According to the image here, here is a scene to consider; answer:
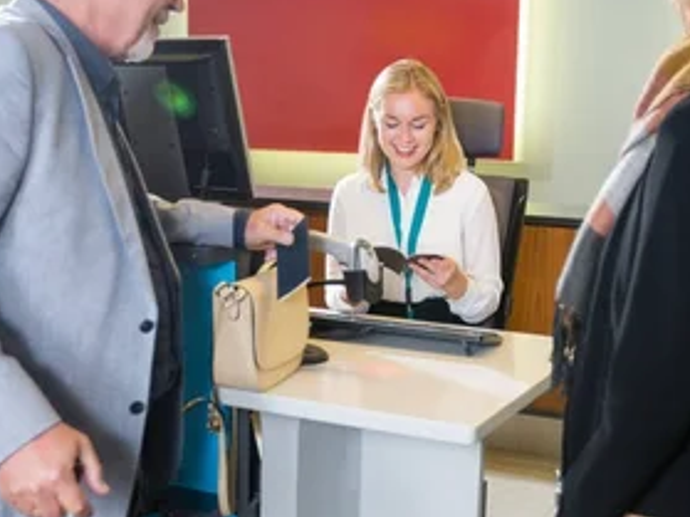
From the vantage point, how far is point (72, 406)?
143cm

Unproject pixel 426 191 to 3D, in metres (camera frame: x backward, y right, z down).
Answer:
(-2.77, 0.21, -0.17)

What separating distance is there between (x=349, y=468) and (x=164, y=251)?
2.31 ft

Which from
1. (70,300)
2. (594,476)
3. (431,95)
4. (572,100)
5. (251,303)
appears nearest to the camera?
(594,476)

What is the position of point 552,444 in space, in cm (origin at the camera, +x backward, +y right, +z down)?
(-421, 82, 73)

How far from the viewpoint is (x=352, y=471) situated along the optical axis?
2060 mm

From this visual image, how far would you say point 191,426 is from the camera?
190 cm

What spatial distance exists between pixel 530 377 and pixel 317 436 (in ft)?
1.30

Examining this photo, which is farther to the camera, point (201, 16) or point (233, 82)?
point (201, 16)

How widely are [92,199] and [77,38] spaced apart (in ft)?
0.78

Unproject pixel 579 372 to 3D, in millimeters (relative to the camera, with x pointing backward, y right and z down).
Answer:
(-1228, 270, 131)

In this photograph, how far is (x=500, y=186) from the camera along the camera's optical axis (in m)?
3.07

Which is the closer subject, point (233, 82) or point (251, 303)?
point (251, 303)

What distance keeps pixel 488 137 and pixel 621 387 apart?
241 centimetres

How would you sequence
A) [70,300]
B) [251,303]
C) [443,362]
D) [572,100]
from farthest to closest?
[572,100] > [443,362] > [251,303] > [70,300]

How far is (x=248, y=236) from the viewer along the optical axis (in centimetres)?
189

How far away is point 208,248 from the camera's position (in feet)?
6.25

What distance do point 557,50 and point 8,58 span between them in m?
3.71

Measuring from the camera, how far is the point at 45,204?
1365mm

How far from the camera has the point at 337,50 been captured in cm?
507

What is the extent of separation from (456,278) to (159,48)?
2.77ft

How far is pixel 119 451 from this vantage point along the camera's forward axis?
1.46m
